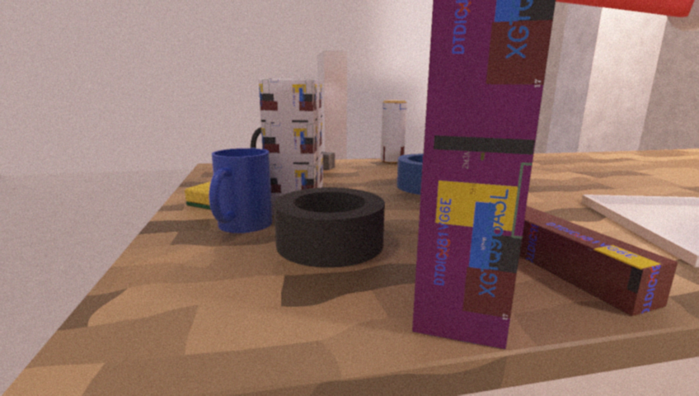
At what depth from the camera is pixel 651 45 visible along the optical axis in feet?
5.645

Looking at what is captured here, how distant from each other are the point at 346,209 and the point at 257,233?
0.349ft

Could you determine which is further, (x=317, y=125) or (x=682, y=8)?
(x=682, y=8)

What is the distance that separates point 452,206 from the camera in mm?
239

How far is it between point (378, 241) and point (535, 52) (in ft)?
0.760

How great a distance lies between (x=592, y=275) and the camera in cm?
32.0

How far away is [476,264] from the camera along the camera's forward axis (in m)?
0.245

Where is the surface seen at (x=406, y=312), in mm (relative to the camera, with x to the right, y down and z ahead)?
(44, 87, 296)

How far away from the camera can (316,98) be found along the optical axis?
0.492 meters

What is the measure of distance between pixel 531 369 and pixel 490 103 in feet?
0.584

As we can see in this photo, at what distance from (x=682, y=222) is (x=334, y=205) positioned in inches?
17.31

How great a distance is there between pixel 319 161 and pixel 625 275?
36.7cm

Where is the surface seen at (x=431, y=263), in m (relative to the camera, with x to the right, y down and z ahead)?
(0.054, 0.043, 0.254)

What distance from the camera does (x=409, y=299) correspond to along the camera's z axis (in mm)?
313

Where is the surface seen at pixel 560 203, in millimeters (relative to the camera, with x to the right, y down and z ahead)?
(312, 8, 575)

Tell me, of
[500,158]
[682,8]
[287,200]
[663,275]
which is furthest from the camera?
[682,8]

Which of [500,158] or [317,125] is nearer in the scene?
[500,158]

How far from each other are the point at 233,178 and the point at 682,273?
0.453 m

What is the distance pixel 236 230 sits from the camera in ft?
1.471

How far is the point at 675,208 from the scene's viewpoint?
546 millimetres

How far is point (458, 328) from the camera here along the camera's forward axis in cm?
26.0

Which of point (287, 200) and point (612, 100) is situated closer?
point (287, 200)

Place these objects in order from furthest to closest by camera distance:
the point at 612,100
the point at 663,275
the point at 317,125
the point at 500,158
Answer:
1. the point at 612,100
2. the point at 317,125
3. the point at 663,275
4. the point at 500,158
